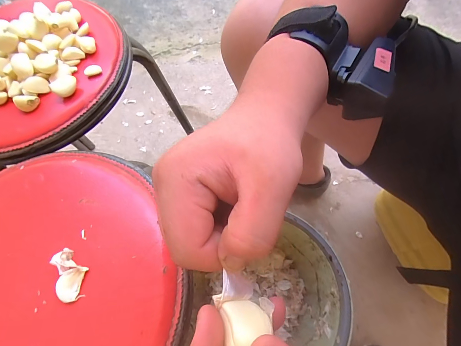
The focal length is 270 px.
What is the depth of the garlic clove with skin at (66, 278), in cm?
24.1
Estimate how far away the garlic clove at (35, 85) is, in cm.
33.4
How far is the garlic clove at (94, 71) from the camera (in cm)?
34.8
